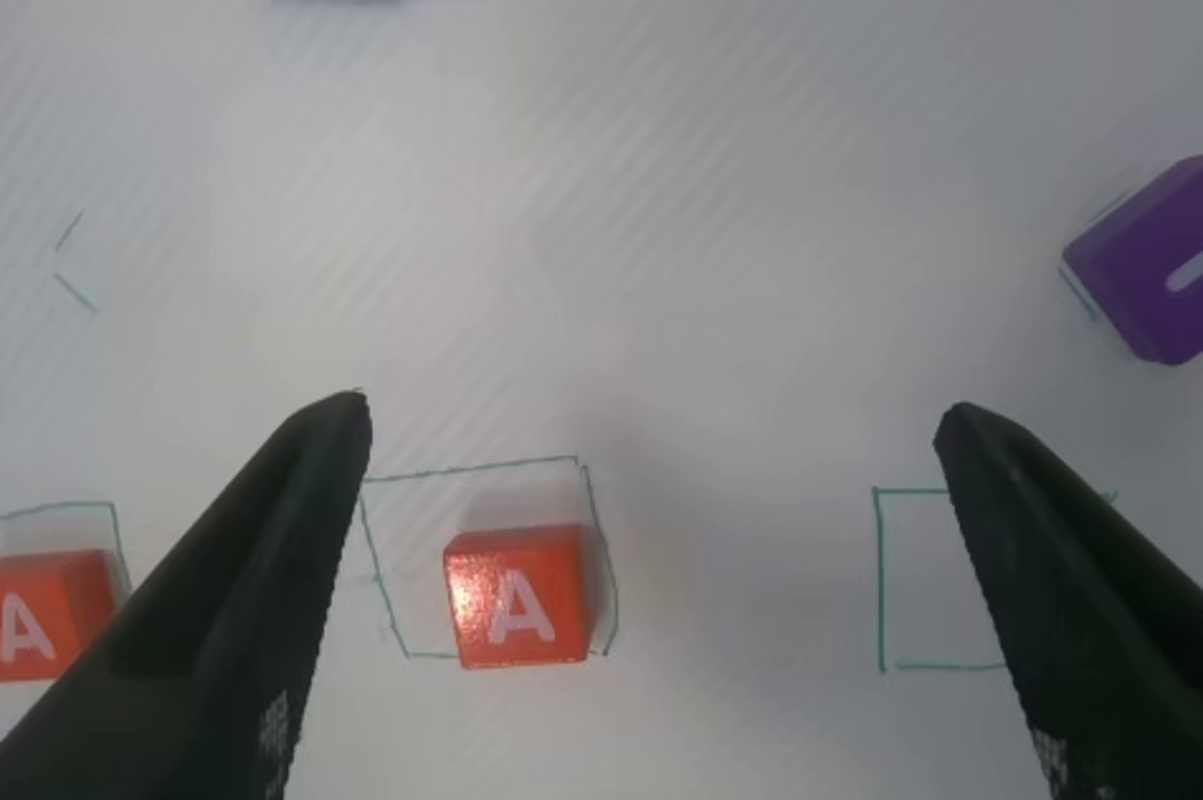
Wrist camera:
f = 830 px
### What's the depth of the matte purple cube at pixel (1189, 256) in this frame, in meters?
About 0.156 meters

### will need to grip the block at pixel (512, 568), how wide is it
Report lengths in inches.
About 1.2 inches

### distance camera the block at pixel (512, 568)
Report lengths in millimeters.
About 186 millimeters

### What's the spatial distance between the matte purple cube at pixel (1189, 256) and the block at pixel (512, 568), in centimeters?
About 15.0 centimeters

